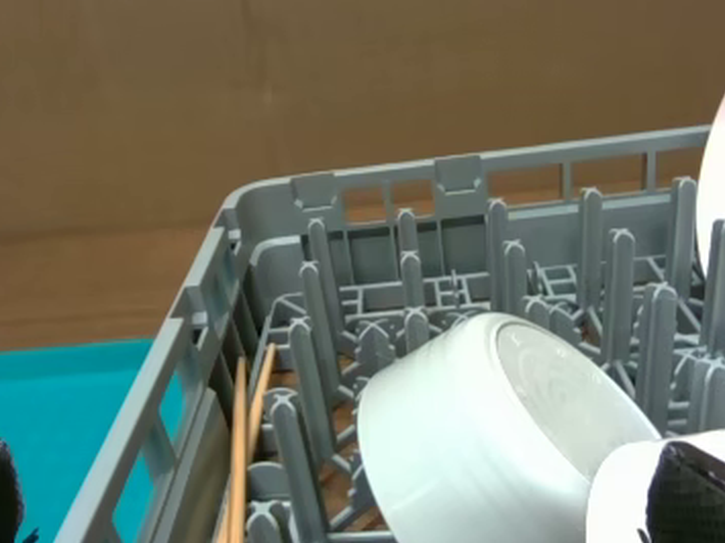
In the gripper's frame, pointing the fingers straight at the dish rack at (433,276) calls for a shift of 0.068 m right and 0.146 m down.
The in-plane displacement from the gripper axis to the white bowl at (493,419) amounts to 0.045 m right and 0.053 m down.
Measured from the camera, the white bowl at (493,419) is 0.185 m away.
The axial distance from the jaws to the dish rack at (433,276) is 0.334 m.
